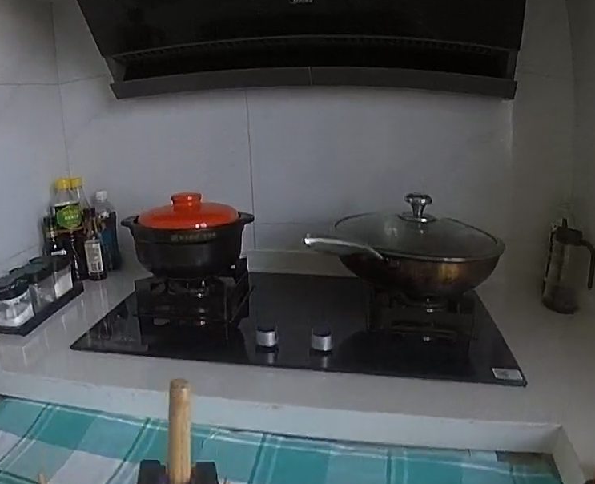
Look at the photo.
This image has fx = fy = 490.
1. Which of the point at (266, 183) and the point at (113, 441) is at the front, depth-wise?
the point at (113, 441)
2. Kindly provide the distance between the point at (266, 183) and the point at (34, 144). Measure in inches.
21.8 inches
3. How far from the point at (274, 191) is the point at (261, 82)? Measure in inches.
10.4 inches
4. Is the point at (324, 388) located more distant from the camera compared to the point at (261, 82)?
no
5. What's the camera's distance to the point at (71, 200)? Measure in inches.
43.3 inches
6. What's the camera's distance to the point at (274, 191)? Measure in inches.
45.6 inches
